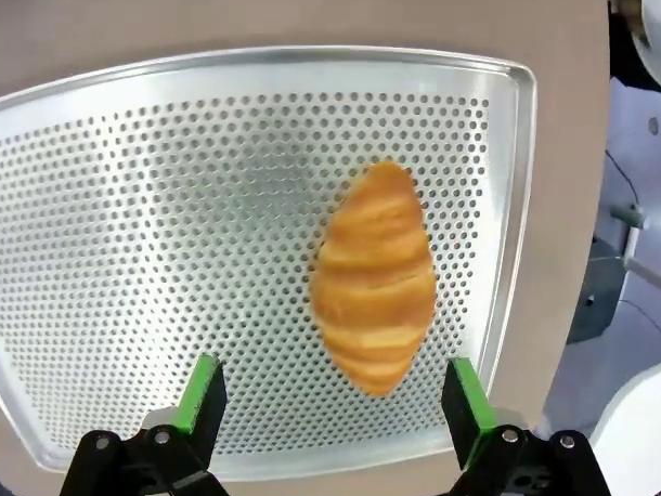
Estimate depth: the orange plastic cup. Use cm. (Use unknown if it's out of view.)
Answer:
unknown
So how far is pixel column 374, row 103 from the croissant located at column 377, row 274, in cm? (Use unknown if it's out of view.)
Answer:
9.3
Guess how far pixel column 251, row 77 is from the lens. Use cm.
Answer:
19.0
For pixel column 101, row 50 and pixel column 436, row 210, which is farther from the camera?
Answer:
pixel column 436, row 210
